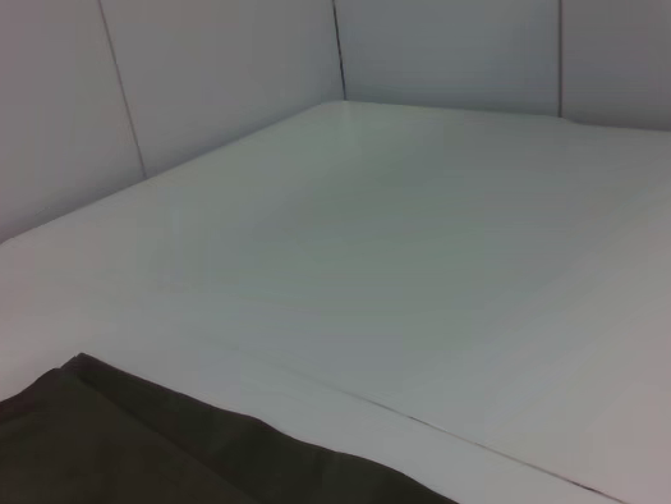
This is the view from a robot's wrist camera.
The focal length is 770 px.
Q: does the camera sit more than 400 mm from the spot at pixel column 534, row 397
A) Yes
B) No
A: A) Yes
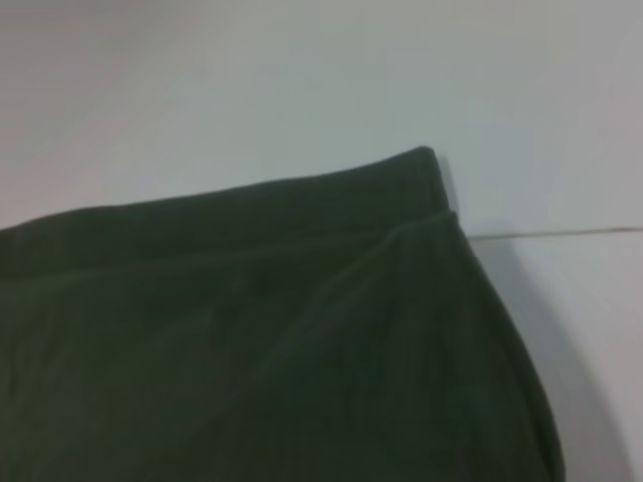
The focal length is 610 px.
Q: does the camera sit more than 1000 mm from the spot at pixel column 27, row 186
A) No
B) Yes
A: A) No
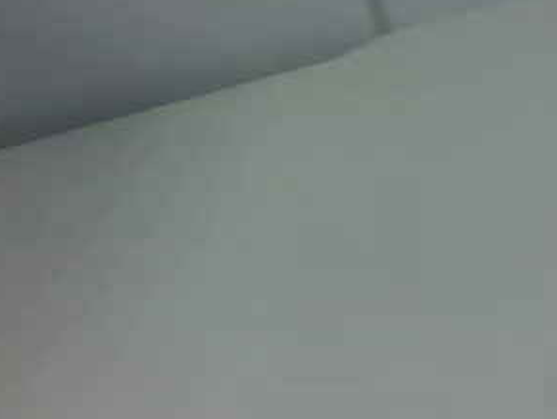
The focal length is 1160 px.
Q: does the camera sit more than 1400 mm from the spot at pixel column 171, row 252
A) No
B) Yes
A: A) No
